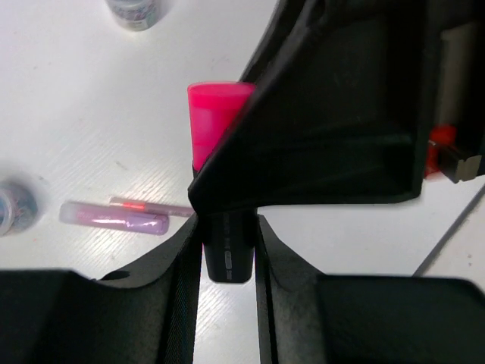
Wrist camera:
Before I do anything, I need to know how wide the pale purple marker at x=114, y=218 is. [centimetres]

approx. 2.5 cm

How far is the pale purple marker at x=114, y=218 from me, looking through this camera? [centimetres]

approx. 33.8 cm

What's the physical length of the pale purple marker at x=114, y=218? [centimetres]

approx. 12.1 cm

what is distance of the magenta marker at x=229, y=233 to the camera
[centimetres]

approx. 13.1 cm

